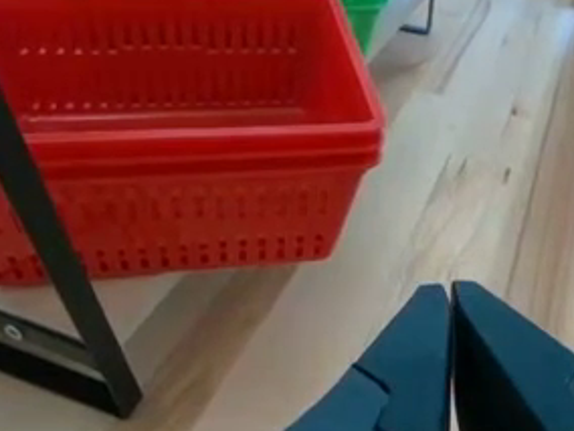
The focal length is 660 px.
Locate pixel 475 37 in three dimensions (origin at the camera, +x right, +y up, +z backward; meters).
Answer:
(0.154, 0.145, -0.514)

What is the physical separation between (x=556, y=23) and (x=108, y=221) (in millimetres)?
452

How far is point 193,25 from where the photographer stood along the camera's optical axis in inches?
11.76

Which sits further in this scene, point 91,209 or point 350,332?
point 350,332

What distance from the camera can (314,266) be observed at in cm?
32.1

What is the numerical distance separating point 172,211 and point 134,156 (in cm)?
3.1

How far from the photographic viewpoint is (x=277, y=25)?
29.9cm

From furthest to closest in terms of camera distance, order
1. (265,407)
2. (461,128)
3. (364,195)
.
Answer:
(461,128), (364,195), (265,407)

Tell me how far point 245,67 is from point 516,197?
16.6cm

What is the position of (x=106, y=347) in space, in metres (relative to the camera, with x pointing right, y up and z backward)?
(-0.060, -0.044, -0.235)

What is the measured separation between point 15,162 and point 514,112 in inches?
13.40

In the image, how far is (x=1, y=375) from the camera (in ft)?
0.92

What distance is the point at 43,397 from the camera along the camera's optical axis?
0.27 m

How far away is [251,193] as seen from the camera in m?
0.23

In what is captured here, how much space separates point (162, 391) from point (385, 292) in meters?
0.11

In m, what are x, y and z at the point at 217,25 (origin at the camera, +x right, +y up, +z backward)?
(-0.030, 0.085, -0.298)

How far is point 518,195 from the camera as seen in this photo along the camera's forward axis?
358mm

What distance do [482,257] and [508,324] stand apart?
24.5 cm

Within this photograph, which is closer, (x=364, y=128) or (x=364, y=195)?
(x=364, y=128)

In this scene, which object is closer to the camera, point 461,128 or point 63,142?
point 63,142

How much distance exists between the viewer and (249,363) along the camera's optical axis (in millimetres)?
278

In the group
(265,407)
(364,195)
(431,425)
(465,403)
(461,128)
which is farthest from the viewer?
(461,128)

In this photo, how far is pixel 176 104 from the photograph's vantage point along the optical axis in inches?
12.71
